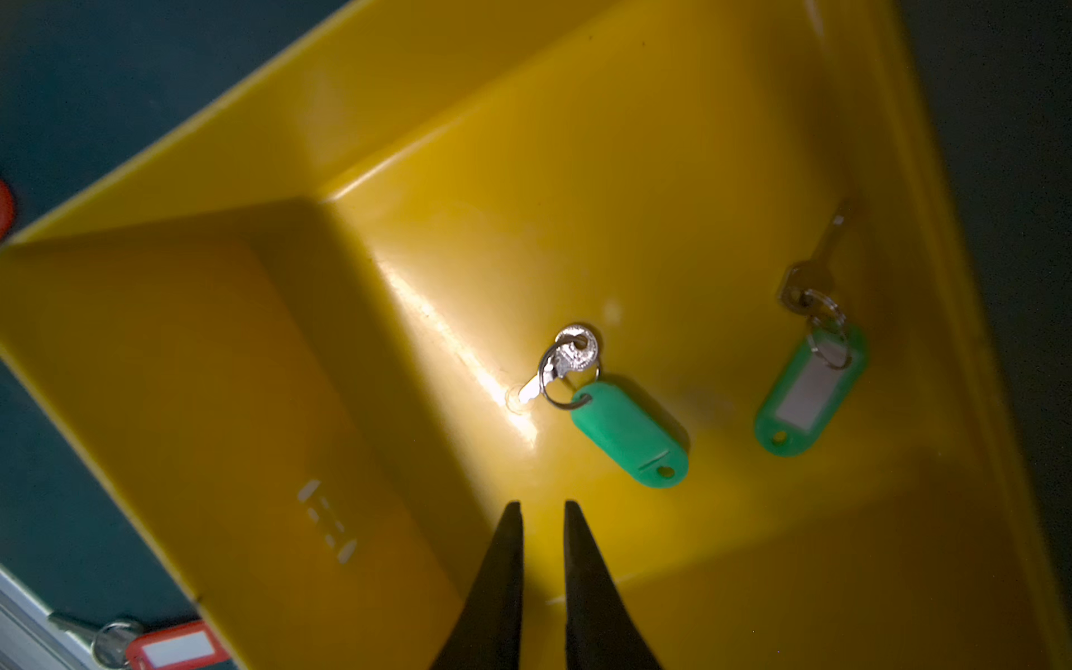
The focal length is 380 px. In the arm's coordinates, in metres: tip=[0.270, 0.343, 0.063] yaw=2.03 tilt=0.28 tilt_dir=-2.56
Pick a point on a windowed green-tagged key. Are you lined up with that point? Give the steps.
Windowed green-tagged key: at (813, 383)
Going straight down, the gripper lands at: (540, 445)
Error right in the picture ≈ 0.091 m
Error up in the picture ≈ 0.025 m
Picture right, in the arm's axes = (cos(yaw), sin(yaw)) = (cos(2.03), sin(2.03)) = (-0.443, 0.896)
Picture up, in the arm's axes = (-sin(yaw), cos(yaw)) = (-0.896, -0.443)
Move = error right × picture right + error up × picture up = 0.091 × (-0.443, 0.896) + 0.025 × (-0.896, -0.443) = (-0.063, 0.070) m
Target = tip + move = (0.270, 0.343) + (-0.063, 0.070) = (0.207, 0.413) m
Distance to move = √((-0.063)² + 0.070²) = 0.094 m
Lined up (within 0.02 m)? 0.094 ≥ 0.02, so no
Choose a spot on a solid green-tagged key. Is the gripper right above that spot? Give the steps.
Solid green-tagged key: at (615, 417)
Going straight down, the gripper lands at: (540, 445)
Error right in the picture ≈ 0.026 m
Error up in the picture ≈ 0.014 m
Picture right, in the arm's axes = (cos(yaw), sin(yaw)) = (cos(2.03), sin(2.03)) = (-0.443, 0.896)
Picture up, in the arm's axes = (-sin(yaw), cos(yaw)) = (-0.896, -0.443)
Move = error right × picture right + error up × picture up = 0.026 × (-0.443, 0.896) + 0.014 × (-0.896, -0.443) = (-0.024, 0.017) m
Target = tip + move = (0.270, 0.343) + (-0.024, 0.017) = (0.246, 0.360) m
Distance to move = √((-0.024)² + 0.017²) = 0.029 m
Lined up (within 0.02 m)? 0.029 ≥ 0.02, so no
